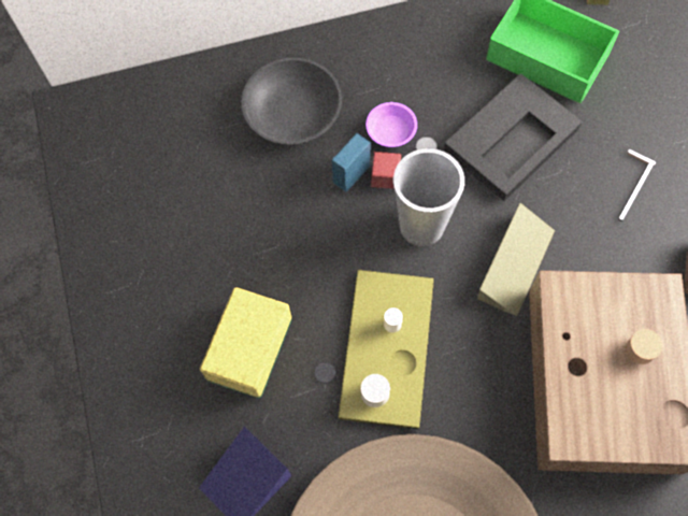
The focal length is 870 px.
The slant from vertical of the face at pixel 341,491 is 63°.
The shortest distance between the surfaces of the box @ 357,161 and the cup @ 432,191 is 6 cm.
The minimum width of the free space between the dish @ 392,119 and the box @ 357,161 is 2 cm.
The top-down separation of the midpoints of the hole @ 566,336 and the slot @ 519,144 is 22 cm.
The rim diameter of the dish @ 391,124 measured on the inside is 5 cm.
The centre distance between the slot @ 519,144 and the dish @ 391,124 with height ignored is 14 cm.
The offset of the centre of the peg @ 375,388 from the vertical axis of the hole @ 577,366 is 18 cm.
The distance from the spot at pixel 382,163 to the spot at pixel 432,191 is 6 cm.
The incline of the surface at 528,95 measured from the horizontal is 0°.
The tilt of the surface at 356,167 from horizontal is 89°.
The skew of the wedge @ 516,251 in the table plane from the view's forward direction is 29°.
